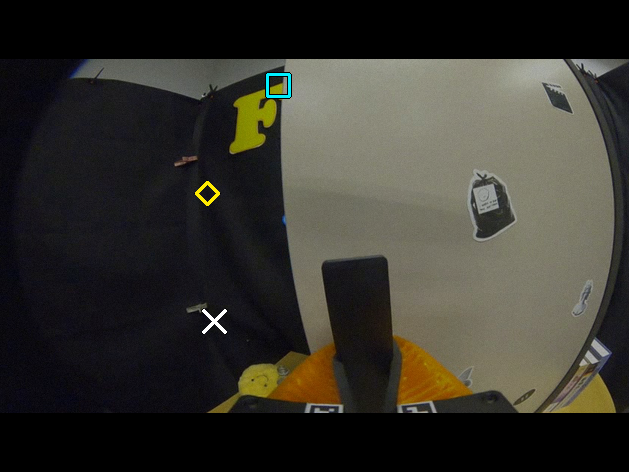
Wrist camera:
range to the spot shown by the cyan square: 800mm
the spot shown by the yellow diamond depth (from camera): 925mm
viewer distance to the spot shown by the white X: 903mm
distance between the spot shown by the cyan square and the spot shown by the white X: 1109mm
